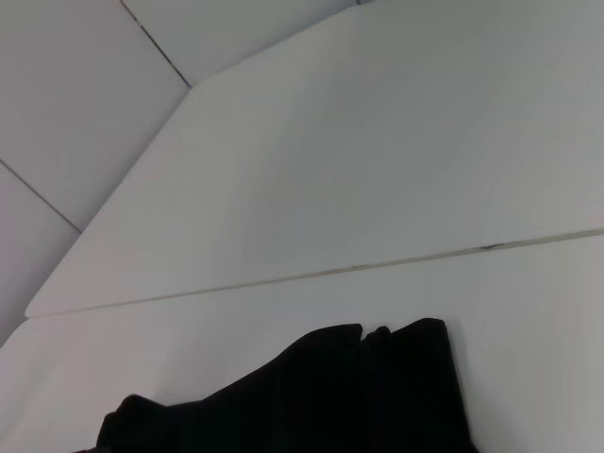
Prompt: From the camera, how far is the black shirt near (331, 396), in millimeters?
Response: 364 millimeters

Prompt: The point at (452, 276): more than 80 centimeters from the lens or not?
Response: no

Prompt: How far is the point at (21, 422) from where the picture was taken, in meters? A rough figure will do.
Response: 0.60 meters

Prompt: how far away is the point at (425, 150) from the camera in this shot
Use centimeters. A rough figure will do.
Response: 53 centimeters

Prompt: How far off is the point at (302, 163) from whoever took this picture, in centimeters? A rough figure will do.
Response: 65 centimeters

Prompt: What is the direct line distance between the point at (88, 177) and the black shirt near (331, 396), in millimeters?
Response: 736 millimeters

